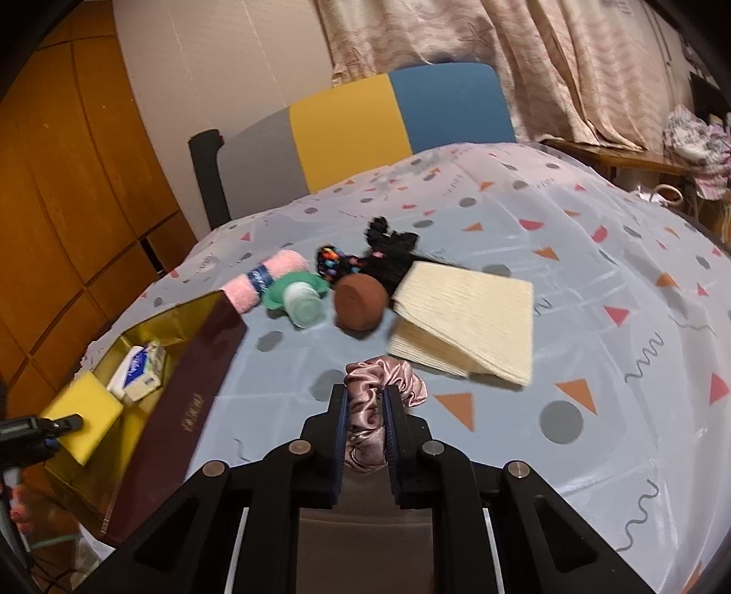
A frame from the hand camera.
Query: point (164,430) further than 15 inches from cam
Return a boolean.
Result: false
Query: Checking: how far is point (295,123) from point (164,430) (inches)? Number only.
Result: 40
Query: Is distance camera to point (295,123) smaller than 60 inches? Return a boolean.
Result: true
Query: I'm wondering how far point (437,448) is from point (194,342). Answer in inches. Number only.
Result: 9
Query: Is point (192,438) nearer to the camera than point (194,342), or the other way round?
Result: point (192,438)
